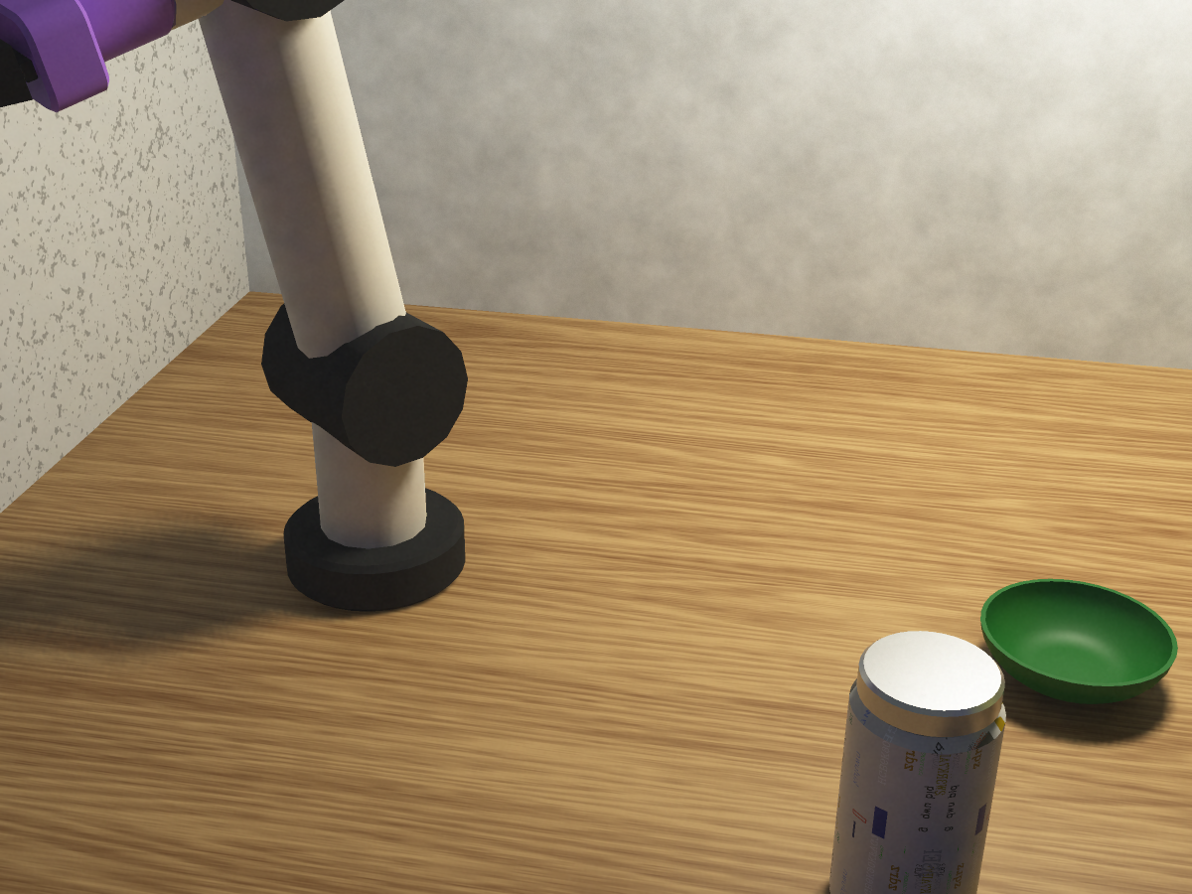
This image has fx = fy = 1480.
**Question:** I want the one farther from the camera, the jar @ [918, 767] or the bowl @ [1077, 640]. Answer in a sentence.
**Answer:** I think the bowl.

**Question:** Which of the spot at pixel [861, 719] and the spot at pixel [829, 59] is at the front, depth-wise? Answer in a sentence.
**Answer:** The nearer one is the spot at pixel [861, 719].

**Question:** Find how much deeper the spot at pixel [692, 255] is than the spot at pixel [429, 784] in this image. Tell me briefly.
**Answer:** 55.3 centimeters, approximately.

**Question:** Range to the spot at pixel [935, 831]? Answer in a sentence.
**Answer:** I'd estimate 67.2 centimeters.

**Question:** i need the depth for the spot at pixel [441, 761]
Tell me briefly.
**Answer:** Roughly 83.2 centimeters.

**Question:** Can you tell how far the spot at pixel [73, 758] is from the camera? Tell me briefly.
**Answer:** Somewhere near 83.1 centimeters.

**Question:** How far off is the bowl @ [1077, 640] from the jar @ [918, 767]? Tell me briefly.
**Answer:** Around 32.2 centimeters.

